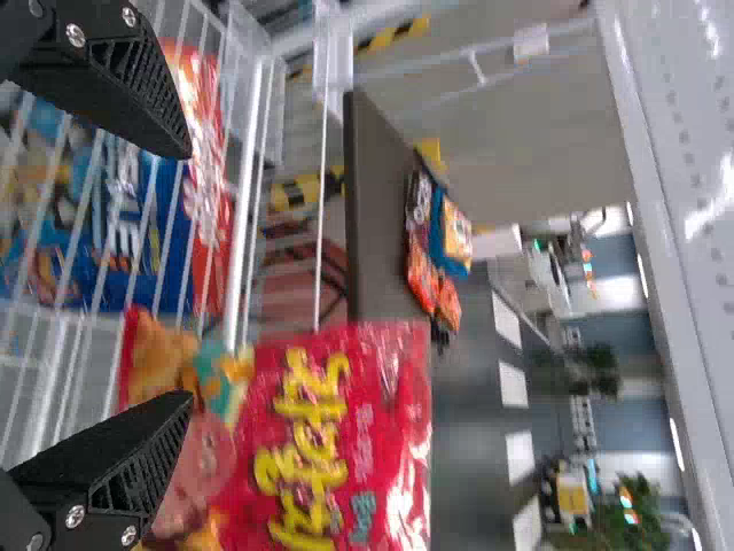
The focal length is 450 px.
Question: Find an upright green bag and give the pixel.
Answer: no upright green bag visible

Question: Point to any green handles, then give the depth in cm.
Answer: no green handles in view

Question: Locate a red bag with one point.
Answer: column 345, row 441

